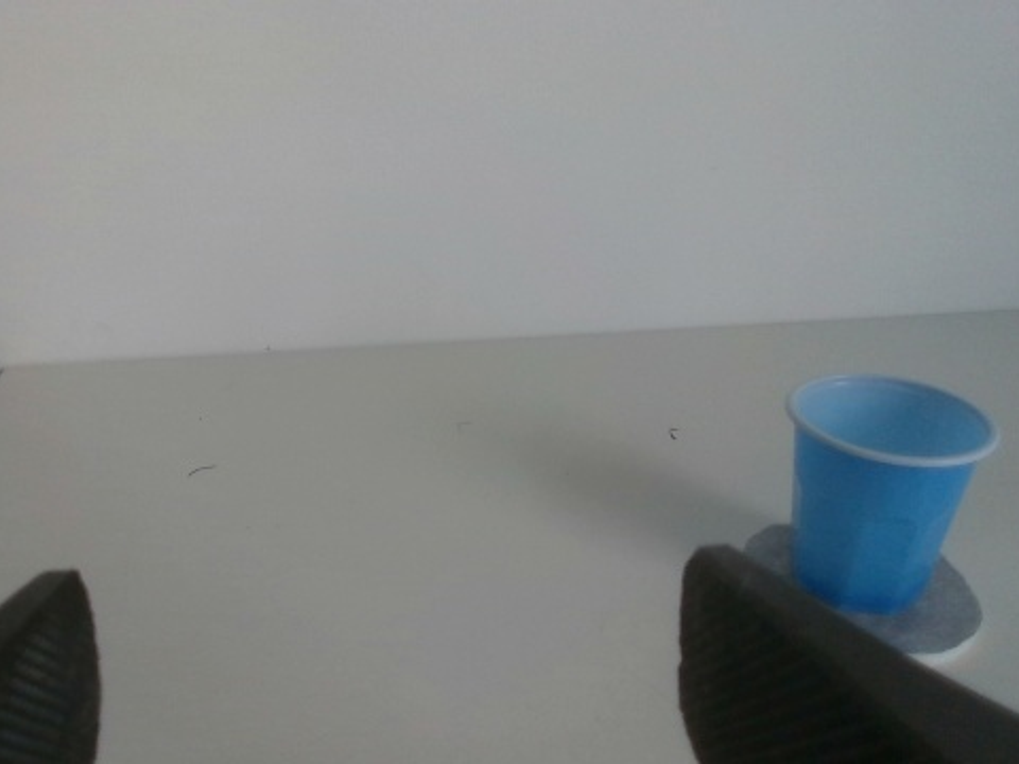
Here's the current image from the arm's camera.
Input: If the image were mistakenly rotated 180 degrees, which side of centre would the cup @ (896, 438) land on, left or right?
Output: left
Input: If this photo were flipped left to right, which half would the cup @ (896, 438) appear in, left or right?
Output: left
